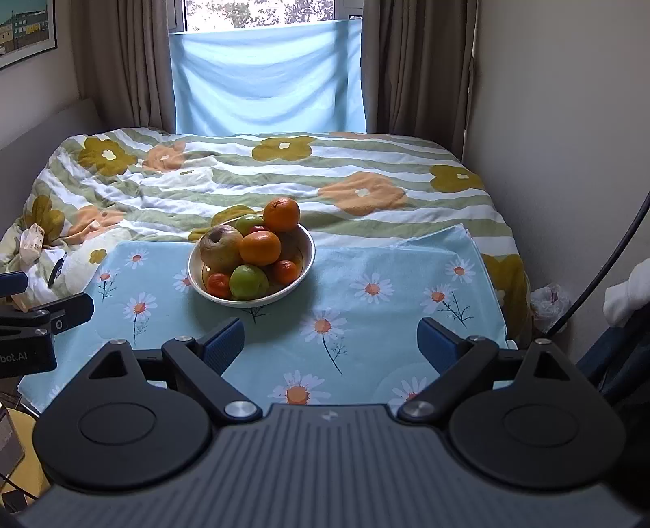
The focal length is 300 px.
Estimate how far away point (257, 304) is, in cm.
38.6
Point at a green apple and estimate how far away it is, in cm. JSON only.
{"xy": [249, 282], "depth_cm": 38.6}
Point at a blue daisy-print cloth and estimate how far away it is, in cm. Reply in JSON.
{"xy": [366, 325], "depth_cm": 39.3}
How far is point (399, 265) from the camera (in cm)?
47.9
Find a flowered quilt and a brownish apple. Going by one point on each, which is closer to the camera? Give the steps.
Flowered quilt: at (366, 191), depth ≈ 98.5 cm
Brownish apple: at (222, 248), depth ≈ 41.8 cm
Comparison: 41.8 < 98.5
Answer: brownish apple
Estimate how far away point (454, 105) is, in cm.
134.3
